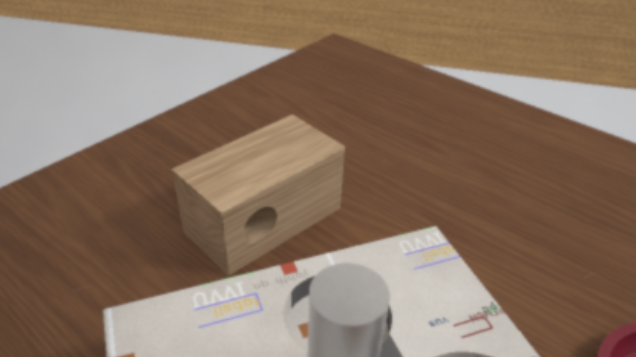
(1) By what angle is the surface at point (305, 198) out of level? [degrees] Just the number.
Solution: 90
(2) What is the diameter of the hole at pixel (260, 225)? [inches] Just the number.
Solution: 0.8
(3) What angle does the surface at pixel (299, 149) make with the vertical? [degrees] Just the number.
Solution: 90
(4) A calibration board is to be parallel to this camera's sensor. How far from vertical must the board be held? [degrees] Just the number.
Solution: 38
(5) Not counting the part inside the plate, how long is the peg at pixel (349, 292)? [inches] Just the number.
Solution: 2.2
